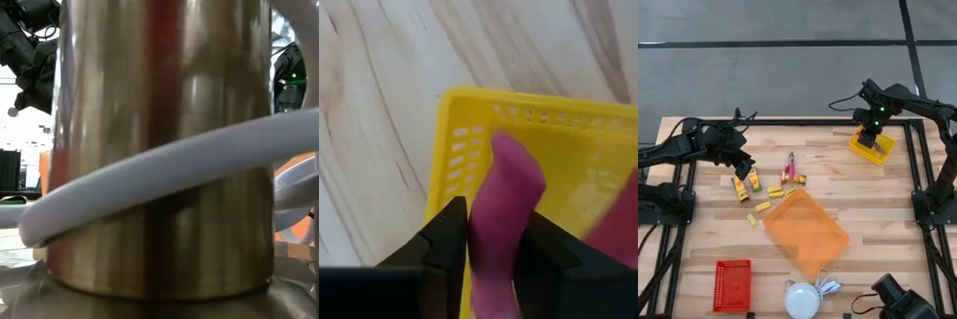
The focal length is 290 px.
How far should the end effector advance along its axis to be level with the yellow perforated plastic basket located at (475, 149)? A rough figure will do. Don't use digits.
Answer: fifty-seven millimetres
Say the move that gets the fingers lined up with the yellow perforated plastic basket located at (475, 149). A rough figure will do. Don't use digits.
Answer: left by one millimetre, up by four millimetres
